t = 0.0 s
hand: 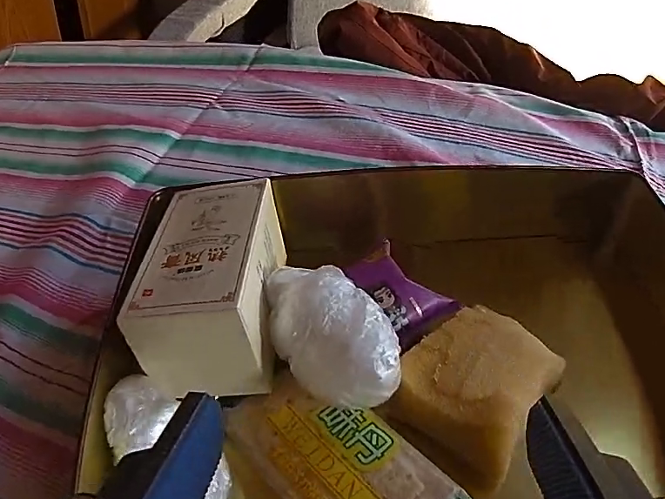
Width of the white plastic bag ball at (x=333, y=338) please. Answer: 0.042 meters
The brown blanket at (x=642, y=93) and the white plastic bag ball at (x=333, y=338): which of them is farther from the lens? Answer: the brown blanket
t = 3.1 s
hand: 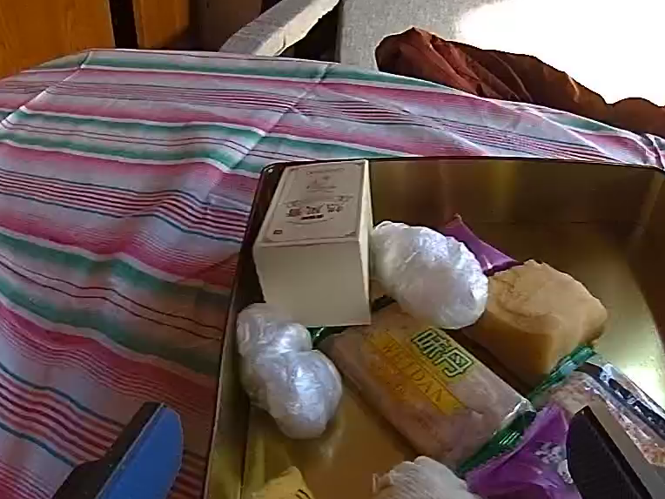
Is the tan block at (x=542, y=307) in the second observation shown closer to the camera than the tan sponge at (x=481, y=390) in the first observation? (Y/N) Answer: N
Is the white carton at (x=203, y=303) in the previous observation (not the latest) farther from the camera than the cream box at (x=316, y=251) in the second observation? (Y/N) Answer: N
